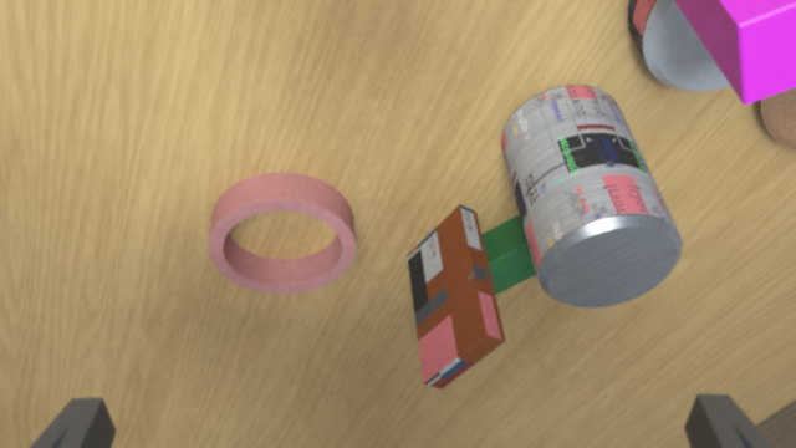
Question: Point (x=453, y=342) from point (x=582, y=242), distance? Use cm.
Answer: 12cm.

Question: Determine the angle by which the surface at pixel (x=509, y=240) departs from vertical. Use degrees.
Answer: 0°.

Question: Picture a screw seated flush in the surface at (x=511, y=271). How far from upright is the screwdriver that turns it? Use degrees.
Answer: 0°.

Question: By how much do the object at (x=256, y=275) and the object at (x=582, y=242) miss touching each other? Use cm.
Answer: 10cm.

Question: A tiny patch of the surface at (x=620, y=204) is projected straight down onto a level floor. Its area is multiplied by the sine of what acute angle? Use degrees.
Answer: 0°.

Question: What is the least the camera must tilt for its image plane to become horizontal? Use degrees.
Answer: 48°.

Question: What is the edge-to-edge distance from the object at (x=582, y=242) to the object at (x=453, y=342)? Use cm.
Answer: 5cm.

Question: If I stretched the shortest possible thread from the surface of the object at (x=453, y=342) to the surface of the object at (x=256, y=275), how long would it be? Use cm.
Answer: 5cm.

